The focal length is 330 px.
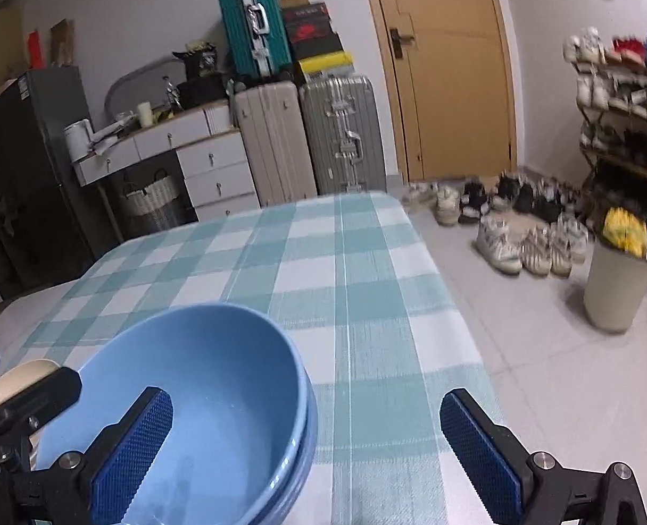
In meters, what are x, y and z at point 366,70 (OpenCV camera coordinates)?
(0.275, -1.182, 1.736)

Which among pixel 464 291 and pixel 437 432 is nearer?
pixel 437 432

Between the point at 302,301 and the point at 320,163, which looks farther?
the point at 320,163

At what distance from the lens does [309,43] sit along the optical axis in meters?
1.358

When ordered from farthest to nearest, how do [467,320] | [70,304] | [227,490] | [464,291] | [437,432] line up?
[464,291], [467,320], [70,304], [437,432], [227,490]

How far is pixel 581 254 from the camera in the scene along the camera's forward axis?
100.9 cm

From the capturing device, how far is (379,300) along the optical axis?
0.343 m

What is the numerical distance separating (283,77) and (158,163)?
1034 mm

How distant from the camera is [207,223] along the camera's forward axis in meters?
0.673

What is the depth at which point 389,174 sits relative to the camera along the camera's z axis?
2074 mm

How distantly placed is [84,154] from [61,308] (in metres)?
1.425

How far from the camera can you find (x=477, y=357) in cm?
24.9

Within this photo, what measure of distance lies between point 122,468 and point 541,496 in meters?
0.106

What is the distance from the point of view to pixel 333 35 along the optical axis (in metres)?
1.353

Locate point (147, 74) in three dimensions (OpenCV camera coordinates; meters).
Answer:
(-1.034, -1.190, 1.538)

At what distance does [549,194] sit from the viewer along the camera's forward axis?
142.0cm

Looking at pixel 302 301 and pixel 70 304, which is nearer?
pixel 302 301

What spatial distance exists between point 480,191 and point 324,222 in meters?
1.336

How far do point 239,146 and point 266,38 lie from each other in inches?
22.29

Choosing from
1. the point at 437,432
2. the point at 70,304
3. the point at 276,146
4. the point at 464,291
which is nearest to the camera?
the point at 437,432

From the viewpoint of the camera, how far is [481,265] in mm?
1147

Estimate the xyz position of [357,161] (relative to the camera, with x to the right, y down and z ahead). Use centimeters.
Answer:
(16.7, -48.9, 151.6)

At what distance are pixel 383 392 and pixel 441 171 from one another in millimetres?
2121
